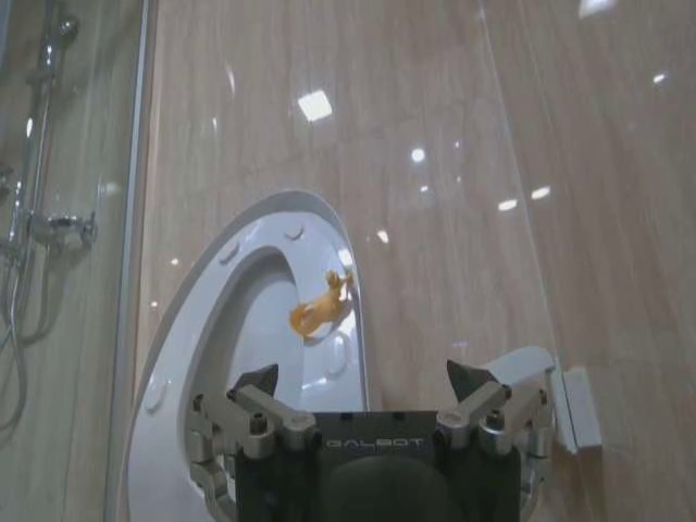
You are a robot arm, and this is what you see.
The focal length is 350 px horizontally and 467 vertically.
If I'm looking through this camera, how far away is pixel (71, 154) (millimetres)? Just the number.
1257
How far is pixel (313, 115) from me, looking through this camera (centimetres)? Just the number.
99.2
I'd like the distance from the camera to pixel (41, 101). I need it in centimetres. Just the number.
134.6
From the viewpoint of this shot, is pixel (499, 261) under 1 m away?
yes
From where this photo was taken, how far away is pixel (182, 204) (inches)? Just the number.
42.1
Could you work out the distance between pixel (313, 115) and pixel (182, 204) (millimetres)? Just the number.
451
